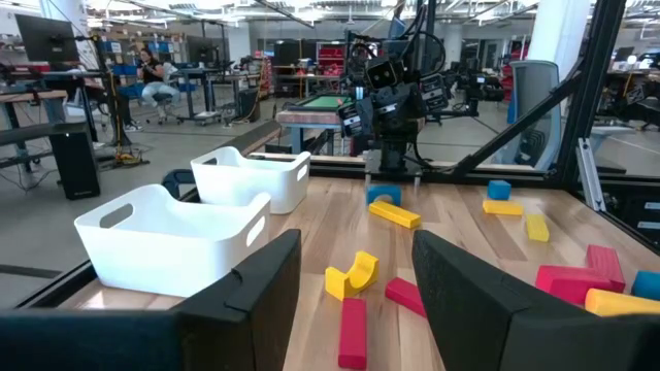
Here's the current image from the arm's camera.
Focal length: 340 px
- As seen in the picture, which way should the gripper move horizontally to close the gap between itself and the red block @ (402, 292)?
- Right
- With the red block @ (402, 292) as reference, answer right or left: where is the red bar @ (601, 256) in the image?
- Right
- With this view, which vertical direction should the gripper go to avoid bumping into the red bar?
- Up
